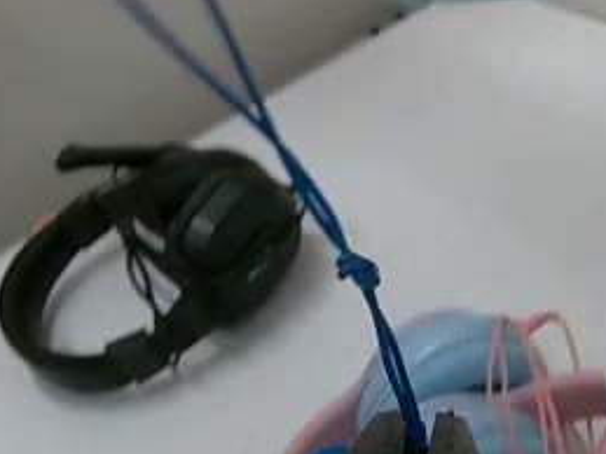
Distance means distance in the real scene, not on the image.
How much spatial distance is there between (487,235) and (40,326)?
0.926 ft

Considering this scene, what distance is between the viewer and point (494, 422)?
0.354 metres

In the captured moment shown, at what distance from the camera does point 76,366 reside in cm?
52.9

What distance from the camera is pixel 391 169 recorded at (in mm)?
640

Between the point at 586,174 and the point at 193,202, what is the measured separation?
0.244 m

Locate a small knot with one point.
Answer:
(359,265)

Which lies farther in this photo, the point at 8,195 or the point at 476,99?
the point at 8,195

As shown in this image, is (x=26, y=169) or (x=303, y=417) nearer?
(x=303, y=417)

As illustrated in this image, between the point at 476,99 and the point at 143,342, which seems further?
the point at 476,99

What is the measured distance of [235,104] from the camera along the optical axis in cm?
74.1

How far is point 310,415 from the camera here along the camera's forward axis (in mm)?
486

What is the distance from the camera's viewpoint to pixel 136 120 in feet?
2.531

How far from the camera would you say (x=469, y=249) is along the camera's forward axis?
55.1 centimetres

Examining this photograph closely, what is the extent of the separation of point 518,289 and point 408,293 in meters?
0.065

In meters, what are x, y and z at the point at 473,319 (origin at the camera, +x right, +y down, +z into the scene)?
(0.075, 0.041, 0.400)

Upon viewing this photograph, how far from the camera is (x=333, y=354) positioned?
1.689 feet

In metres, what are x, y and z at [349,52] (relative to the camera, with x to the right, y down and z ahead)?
(0.041, -0.145, 0.790)

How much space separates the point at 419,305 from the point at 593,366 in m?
0.112
